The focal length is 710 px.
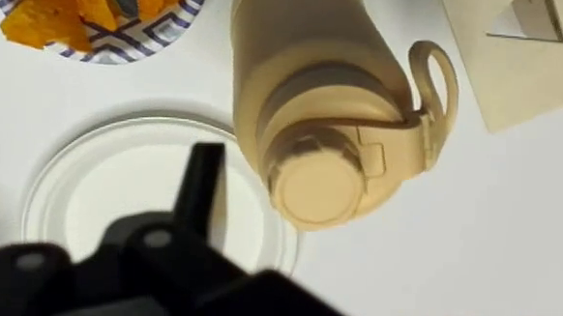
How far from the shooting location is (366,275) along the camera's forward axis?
64.4 centimetres

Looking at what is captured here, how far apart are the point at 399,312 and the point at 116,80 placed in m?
0.333

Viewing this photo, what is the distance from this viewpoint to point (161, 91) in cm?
54.5

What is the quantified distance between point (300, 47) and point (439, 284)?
0.386 metres

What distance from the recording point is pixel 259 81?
335mm

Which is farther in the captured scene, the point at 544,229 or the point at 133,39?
the point at 544,229

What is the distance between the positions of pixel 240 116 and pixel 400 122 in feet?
0.267

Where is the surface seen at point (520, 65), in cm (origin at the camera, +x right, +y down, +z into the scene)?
(14.1, -5.5, 41.5)

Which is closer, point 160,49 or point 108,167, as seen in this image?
point 160,49

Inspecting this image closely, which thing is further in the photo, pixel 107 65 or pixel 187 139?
pixel 187 139

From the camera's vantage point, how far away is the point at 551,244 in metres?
0.642

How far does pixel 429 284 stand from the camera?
65.4 centimetres

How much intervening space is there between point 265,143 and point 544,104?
206mm

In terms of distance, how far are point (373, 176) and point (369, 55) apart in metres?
0.061

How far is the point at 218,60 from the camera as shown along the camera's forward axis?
0.536 m

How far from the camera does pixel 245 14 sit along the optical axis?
1.414ft

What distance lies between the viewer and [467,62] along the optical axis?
41.2cm

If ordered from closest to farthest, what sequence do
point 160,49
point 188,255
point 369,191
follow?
1. point 188,255
2. point 369,191
3. point 160,49

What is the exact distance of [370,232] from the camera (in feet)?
2.043

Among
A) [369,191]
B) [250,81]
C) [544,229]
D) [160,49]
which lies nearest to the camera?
[369,191]

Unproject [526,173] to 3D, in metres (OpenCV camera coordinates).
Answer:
(0.207, 0.012, 0.605)

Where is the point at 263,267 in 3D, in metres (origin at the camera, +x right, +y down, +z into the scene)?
(-0.016, 0.094, 0.626)

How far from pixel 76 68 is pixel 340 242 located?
0.873 feet
